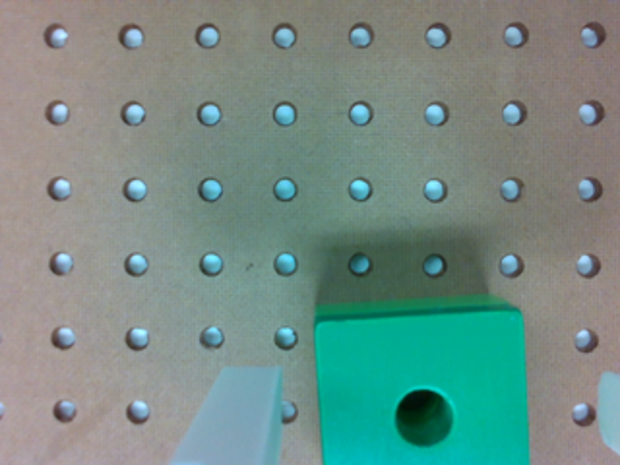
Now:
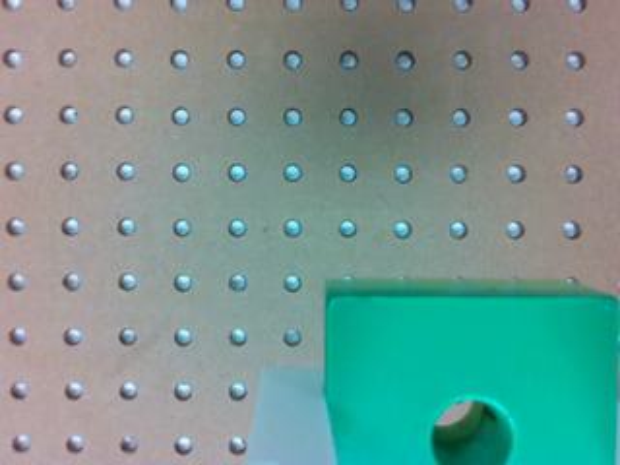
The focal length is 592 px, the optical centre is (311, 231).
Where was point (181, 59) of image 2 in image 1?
[133, 36]
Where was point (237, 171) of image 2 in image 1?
[210, 188]
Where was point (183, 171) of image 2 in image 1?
[137, 188]
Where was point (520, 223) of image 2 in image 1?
[595, 257]
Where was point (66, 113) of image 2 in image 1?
out of view
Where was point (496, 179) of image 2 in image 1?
[563, 196]
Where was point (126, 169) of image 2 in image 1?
[61, 186]
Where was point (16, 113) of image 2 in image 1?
out of view
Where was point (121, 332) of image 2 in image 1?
[56, 404]
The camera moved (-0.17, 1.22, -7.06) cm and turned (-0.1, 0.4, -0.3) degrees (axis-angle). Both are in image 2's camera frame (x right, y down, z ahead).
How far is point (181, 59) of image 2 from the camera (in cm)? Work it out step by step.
In image 1: (133, 36)
Lens distortion: small
Without the rotation = (133, 36) rotated by (0.1, -0.4, 0.3) degrees = (129, 33)
Disparity in x = 129 - 181 = -52 px
Pixels from centre = 129 - 311 = -182 px
Depth = (focal length × move right - pixels from centre × move ahead) / disparity = (592 × (-0.17) - (-182) × (-7.06)) / (-52) = (-100.64 - 1284.92) / (-52) = -1385.56 / (-52) = 26.6 cm
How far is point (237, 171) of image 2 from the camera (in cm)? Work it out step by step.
In image 1: (210, 188)
Lens distortion: small
Without the rotation = (210, 188) rotated by (0.1, -0.4, 0.3) degrees = (206, 186)
Disparity in x = 206 - 237 = -31 px
Pixels from centre = 206 - 311 = -105 px
Depth = (focal length × move right - pixels from centre × move ahead) / disparity = (592 × (-0.17) - (-105) × (-7.06)) / (-31) = (-100.64 - 741.3) / (-31) = -841.94 / (-31) = 27.2 cm
